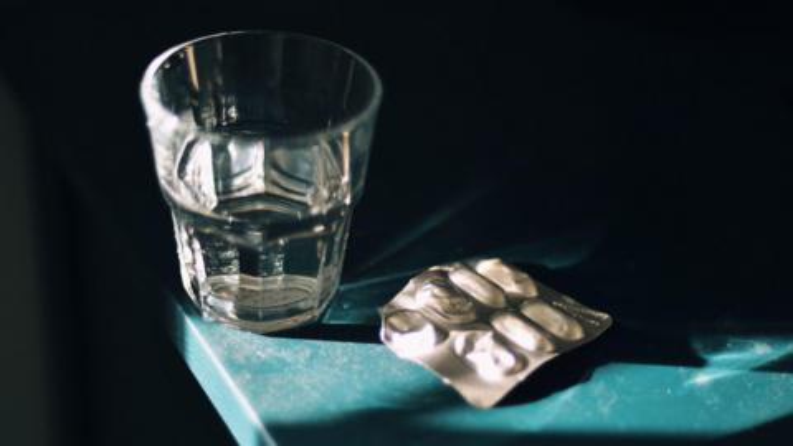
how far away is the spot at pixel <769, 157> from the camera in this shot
around 79.7 cm
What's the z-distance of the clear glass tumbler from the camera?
around 69.8 cm
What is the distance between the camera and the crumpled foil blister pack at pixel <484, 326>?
around 67.5 cm
